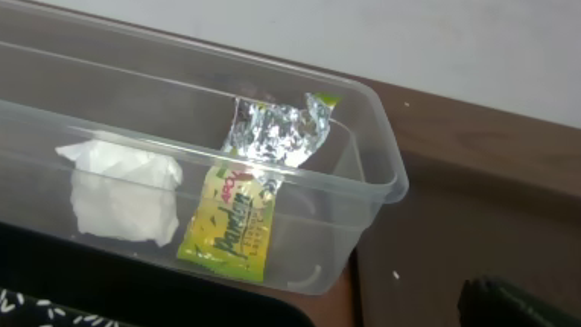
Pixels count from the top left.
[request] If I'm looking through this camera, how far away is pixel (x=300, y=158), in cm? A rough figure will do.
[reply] Approximately 33 centimetres.
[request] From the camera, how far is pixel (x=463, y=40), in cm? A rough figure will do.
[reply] Approximately 61 centimetres.
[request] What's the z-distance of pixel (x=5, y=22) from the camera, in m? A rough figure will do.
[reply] Approximately 0.33 metres.
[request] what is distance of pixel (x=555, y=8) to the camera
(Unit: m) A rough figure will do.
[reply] Approximately 0.59 metres.
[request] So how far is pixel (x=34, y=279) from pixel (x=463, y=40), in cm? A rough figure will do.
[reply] Approximately 54 centimetres.
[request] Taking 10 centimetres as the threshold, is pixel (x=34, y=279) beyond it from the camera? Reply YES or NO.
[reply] YES.
